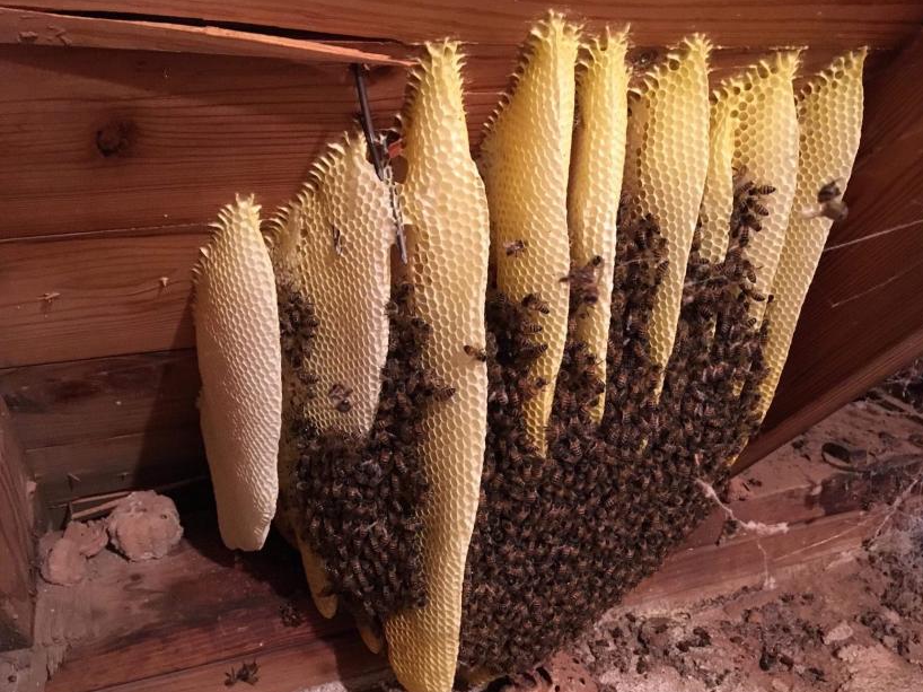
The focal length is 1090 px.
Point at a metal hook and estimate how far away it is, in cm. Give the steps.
Position in the image: (379, 158)
Opposite edges: (352, 63), (404, 264)
Apparent size = √((404 − 352)² + (264 − 63)²) = 208 px
True size ≈ 9.5 cm
Distance from the camera = focal length × true size ÷ apparent size = 1090 × 9.5 ÷ 208 = 49.8 cm
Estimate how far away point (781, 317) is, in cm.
63.6
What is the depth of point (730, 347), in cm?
61.4
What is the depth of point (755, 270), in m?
0.597
